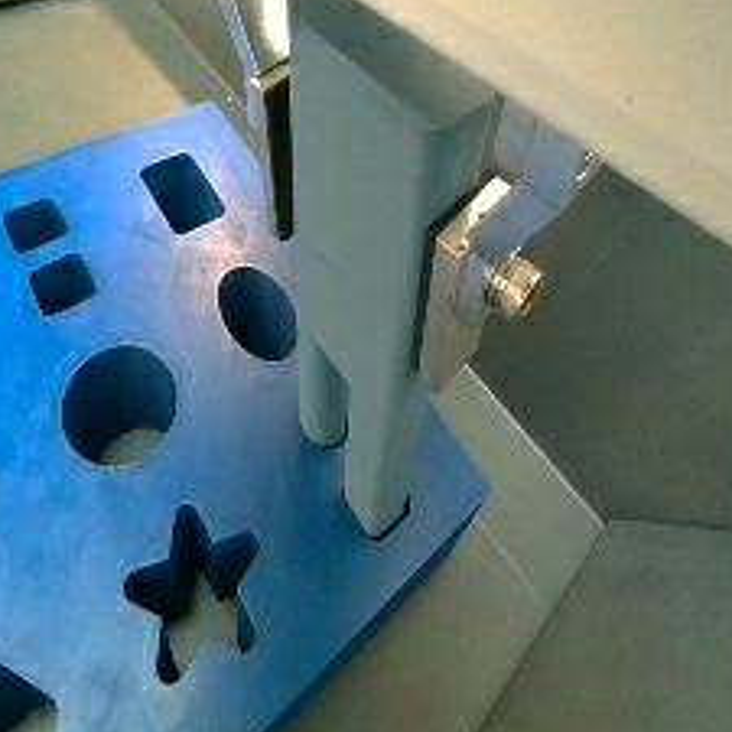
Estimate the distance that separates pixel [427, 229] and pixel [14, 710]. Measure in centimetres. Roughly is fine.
19 cm
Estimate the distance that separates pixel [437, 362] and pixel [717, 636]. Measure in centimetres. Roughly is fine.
15 cm
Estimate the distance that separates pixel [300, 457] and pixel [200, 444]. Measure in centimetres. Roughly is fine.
4 cm
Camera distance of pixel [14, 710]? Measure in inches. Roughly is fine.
7 in
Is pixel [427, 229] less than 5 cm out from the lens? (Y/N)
N
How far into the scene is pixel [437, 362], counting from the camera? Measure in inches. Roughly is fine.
5 in
